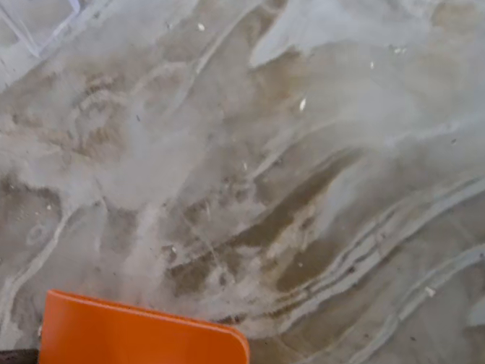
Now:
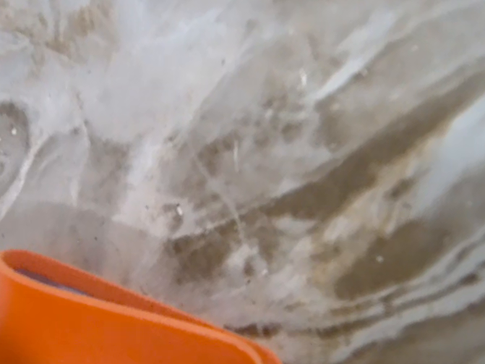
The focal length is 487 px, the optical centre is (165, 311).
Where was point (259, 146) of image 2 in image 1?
[222, 205]
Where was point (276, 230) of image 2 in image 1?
[237, 254]
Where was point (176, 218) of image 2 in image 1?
[172, 254]
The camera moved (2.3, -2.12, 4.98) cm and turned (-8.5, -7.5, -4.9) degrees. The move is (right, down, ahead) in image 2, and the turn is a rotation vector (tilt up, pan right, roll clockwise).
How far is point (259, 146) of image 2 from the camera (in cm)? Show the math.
In image 1: (222, 205)
Lens distortion: small, but non-square pixels can throw off triangulation
Depth ≈ 9.4 cm
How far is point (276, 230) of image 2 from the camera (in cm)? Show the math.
In image 1: (237, 254)
Lens distortion: small
With the camera's turn undone = (237, 254) rotated by (8.5, 7.5, 4.9) degrees = (315, 186)
Shift in y = 186 − 230 = -44 px
Pixels from centre = 186 − 311 = -125 px
Depth = (focal length × move down − pixels from centre × move ahead) ÷ shift = (487 × (-2.12) − (-125) × 4.98) ÷ (-44) = (-1032.44 − (-622.5)) ÷ (-44) = -409.94 ÷ (-44) = 9.3 cm
